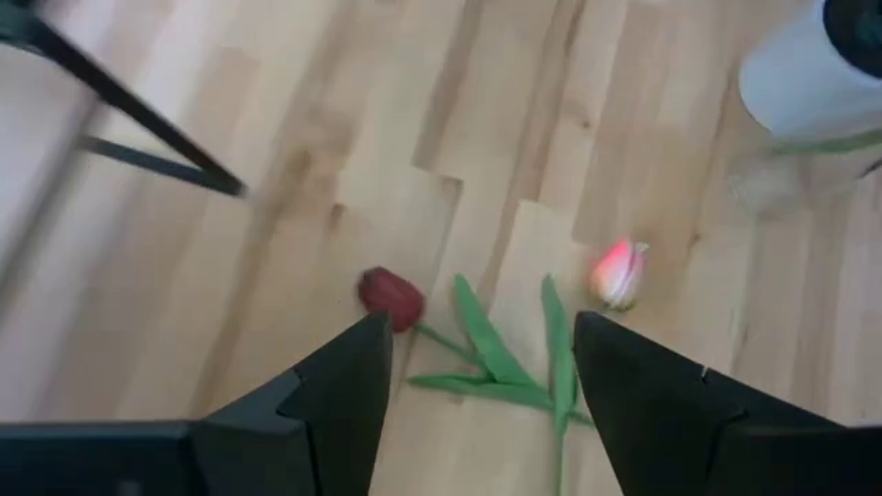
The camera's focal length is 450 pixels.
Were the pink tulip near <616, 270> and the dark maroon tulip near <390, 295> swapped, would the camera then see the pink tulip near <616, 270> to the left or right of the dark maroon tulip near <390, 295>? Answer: left
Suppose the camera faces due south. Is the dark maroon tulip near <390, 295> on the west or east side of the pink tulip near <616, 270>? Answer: east
